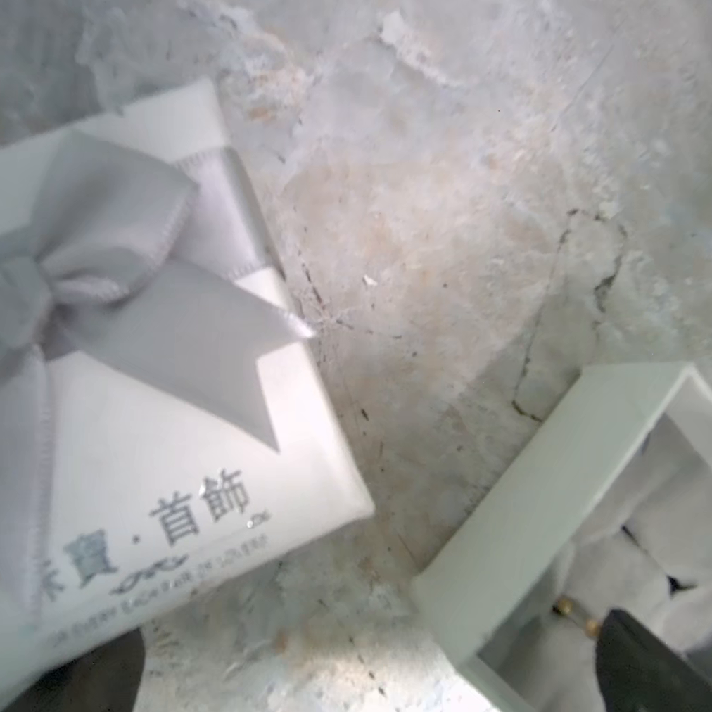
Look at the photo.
Along the gripper's own axes, the box near <642, 514> is offset from the fingertips by 6.5 centimeters to the right, 0.6 centimeters up and 2.2 centimeters forward.
